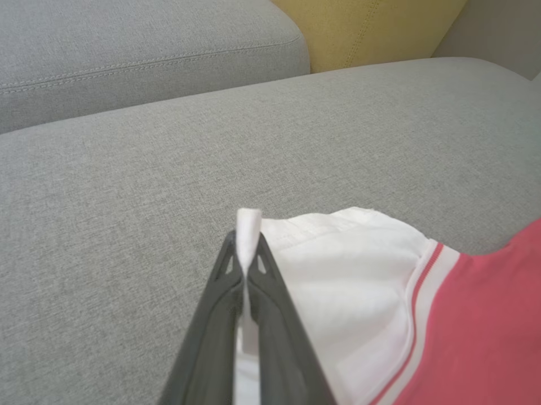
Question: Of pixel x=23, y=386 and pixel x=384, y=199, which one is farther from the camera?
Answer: Pixel x=384, y=199.

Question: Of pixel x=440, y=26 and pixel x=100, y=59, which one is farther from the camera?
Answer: Pixel x=440, y=26.

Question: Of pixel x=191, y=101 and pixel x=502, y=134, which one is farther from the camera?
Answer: Pixel x=502, y=134.

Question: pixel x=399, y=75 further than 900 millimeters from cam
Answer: No.

